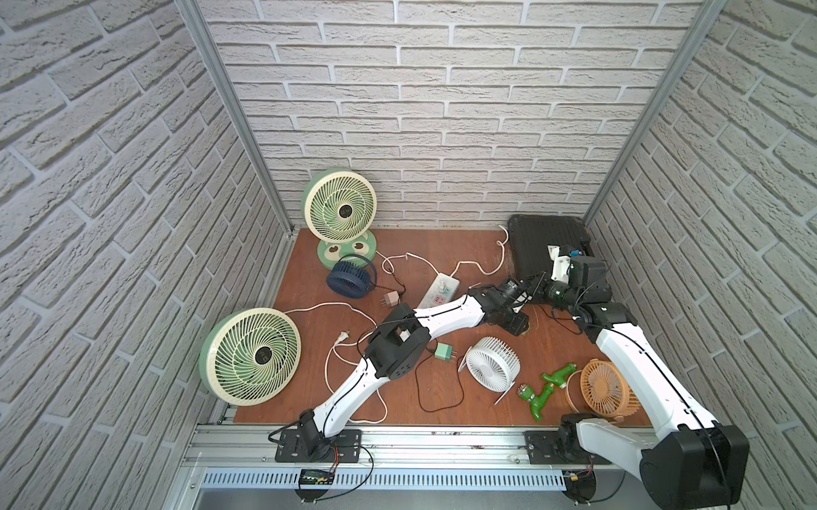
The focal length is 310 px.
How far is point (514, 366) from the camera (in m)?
0.767
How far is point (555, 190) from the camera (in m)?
1.129
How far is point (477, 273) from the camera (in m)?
1.082
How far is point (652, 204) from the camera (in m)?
0.896
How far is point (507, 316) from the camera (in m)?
0.817
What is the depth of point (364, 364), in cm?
62.1
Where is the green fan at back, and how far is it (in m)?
(339, 204), 0.930 m
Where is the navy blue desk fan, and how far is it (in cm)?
(348, 279), 92.9 cm
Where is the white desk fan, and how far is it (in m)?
(492, 364), 0.767 m
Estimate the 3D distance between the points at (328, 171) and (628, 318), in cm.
81.6
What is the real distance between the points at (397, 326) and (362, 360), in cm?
10.8
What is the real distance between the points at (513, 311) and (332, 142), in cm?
75.4
